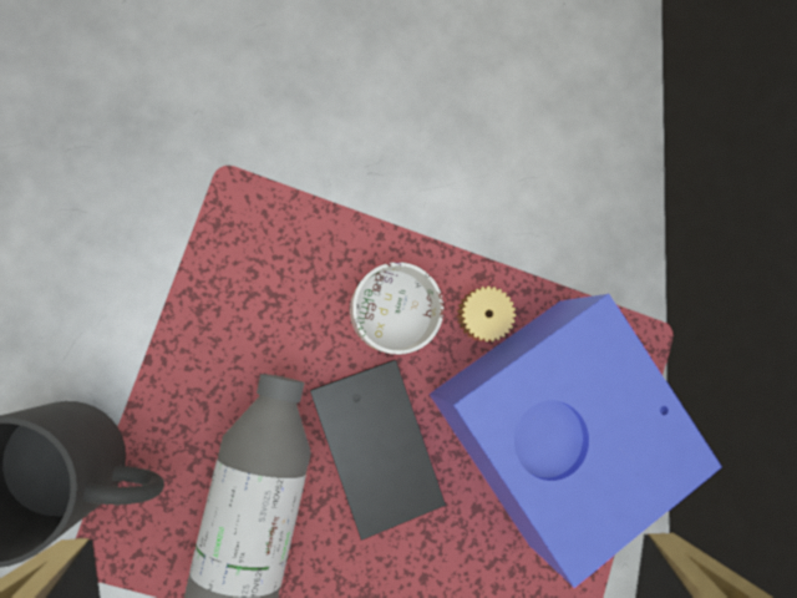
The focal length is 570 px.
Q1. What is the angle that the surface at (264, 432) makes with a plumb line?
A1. 59°

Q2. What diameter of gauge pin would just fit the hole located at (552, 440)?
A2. 0.051 meters

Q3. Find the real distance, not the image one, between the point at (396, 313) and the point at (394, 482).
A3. 0.123 meters

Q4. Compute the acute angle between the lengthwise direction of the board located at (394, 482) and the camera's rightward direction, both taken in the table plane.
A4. 71°

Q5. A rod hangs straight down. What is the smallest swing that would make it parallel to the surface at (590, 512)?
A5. 90°

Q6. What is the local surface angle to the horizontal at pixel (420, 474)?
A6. 0°

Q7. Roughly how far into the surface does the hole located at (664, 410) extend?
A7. 0.006 meters

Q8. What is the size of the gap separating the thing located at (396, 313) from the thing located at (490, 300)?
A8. 0.019 meters

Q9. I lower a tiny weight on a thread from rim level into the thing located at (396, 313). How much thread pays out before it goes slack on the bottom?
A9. 0.030 meters

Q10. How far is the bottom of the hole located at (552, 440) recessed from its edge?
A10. 0.009 meters

